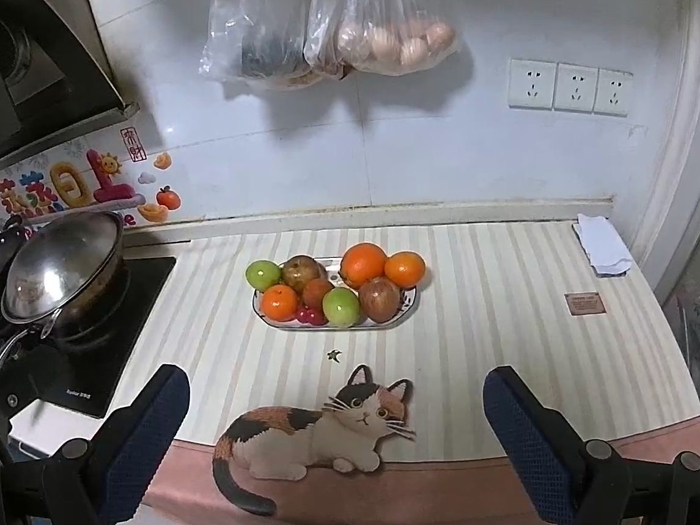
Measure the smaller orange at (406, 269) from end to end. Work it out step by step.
Physical size ≈ 6.1 cm
Opposite edges: (389, 257), (421, 279)
Size in the image = √((421 − 389)² + (279 − 257)²) = 39 px
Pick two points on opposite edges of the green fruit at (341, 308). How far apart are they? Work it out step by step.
Physical size ≈ 5.9 cm
Opposite edges: (341, 287), (341, 327)
Size in the image = 327 − 287 = 40 px
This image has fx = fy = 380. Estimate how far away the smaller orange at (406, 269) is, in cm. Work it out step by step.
Depth = focal length × physical size / size in the image = 380 × 6.1 / 39 = 59.4 cm
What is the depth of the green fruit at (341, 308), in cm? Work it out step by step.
Depth = focal length × physical size / size in the image = 380 × 5.9 / 40 = 56.0 cm
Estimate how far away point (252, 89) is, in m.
0.606
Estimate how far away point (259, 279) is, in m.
0.631
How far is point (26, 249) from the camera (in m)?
0.576
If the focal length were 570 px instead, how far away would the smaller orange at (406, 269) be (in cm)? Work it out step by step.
Depth = focal length × physical size / size in the image = 570 × 6.1 / 39 = 89.2 cm
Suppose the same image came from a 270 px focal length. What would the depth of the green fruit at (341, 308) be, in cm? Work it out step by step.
Depth = focal length × physical size / size in the image = 270 × 5.9 / 40 = 39.8 cm
